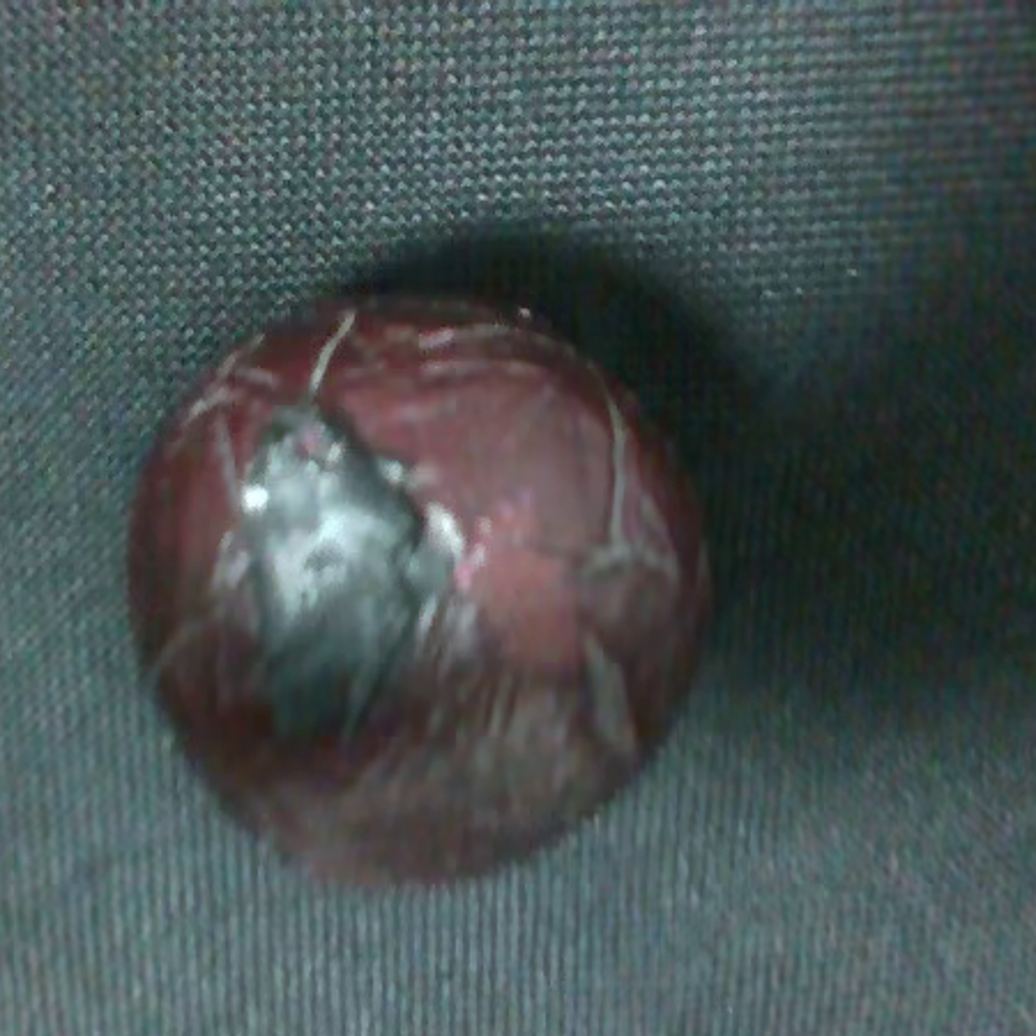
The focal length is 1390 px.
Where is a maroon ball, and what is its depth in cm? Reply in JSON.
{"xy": [413, 588], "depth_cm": 11.9}
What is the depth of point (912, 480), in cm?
17.4
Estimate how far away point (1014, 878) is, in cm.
18.8
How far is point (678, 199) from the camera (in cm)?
16.4
